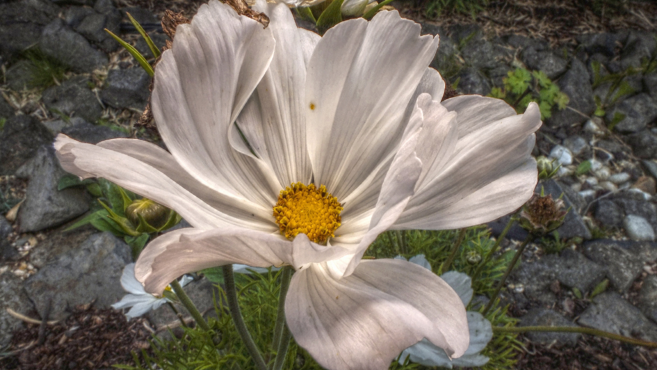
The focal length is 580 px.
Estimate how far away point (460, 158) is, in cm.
11.6
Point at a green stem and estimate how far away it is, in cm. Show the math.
Pixel: (282, 312)
Edge pixels: (274, 366), (287, 266)
Size in pixels = sqrt((287 - 274)^2 + (366 - 266)^2) = 101 px
Actual size: about 2.4 cm
Depth = focal length * actual size / size in pixels = 580 * 2.4 / 101 = 13.8 cm
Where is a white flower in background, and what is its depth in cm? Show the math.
Pixel: (474, 327)
Edge pixels: (451, 367), (455, 271)
Size in pixels = sqrt((455 - 451)^2 + (367 - 271)^2) = 96 px
Actual size: about 3.0 cm
Depth = focal length * actual size / size in pixels = 580 * 3.0 / 96 = 18.1 cm
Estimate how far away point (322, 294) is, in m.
0.112
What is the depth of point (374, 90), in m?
0.128
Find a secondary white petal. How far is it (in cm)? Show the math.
Pixel: (223, 251)
Edge pixels: (137, 261), (347, 251)
Size in pixels = sqrt((347 - 137)^2 + (261 - 251)^2) = 210 px
Actual size: about 3.6 cm
Depth = focal length * actual size / size in pixels = 580 * 3.6 / 210 = 9.9 cm
